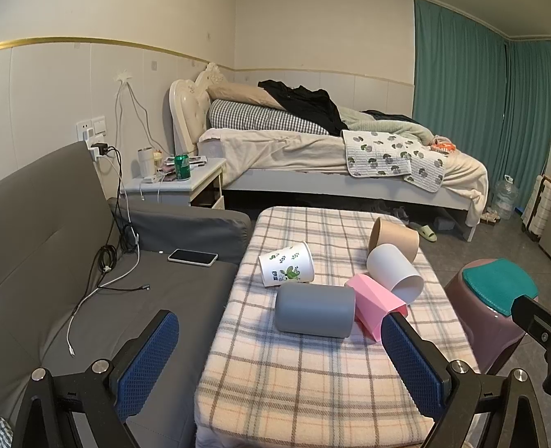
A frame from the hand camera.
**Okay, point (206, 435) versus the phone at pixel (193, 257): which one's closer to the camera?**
Point (206, 435)

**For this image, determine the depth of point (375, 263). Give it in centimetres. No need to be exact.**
40 cm

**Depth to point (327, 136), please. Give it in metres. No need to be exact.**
1.41 m

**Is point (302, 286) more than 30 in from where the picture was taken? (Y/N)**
N

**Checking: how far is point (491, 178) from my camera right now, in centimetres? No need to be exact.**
250 cm

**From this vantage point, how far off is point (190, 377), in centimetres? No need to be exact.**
44 cm

